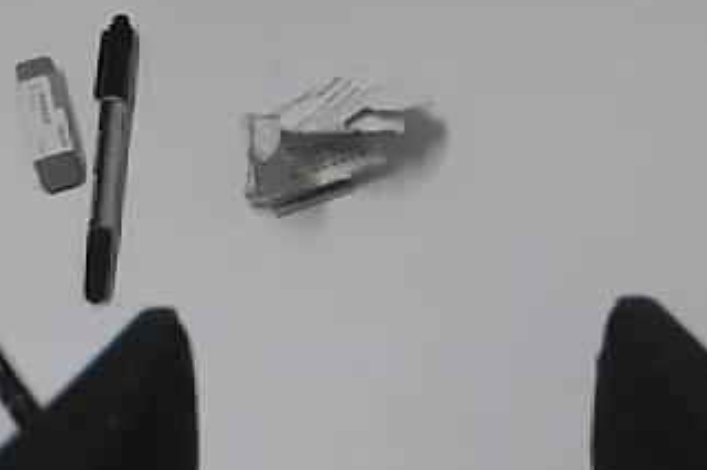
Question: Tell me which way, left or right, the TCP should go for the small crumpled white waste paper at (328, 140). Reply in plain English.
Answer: Measured against the claw, the small crumpled white waste paper at (328, 140) lies left.

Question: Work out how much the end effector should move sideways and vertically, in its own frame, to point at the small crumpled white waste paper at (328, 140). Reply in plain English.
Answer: The sideways and vertical offset from the gripper's axis to the small crumpled white waste paper at (328, 140) is 22 millimeters left and 90 millimeters down.

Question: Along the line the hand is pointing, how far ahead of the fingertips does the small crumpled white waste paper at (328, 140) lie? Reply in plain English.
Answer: For the fingertips to be even with the small crumpled white waste paper at (328, 140), the arm must advance 277 millimeters.

